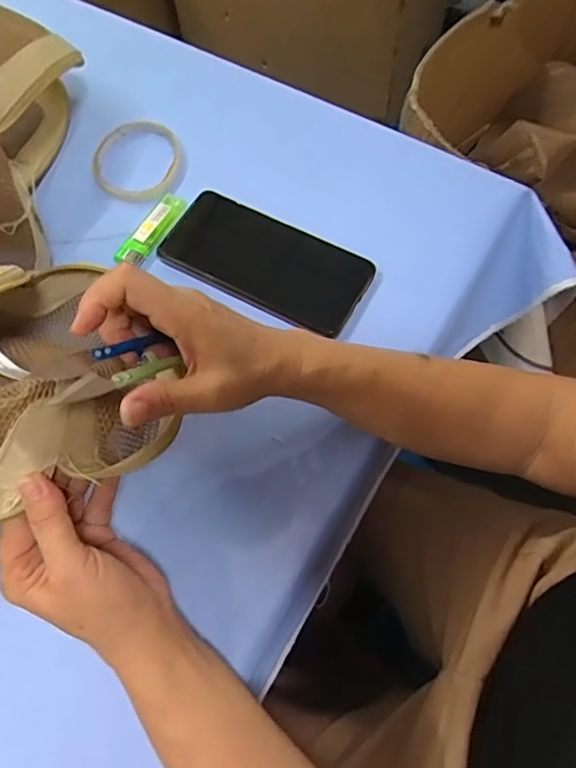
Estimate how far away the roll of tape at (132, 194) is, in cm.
50.5
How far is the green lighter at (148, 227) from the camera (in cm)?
47.4
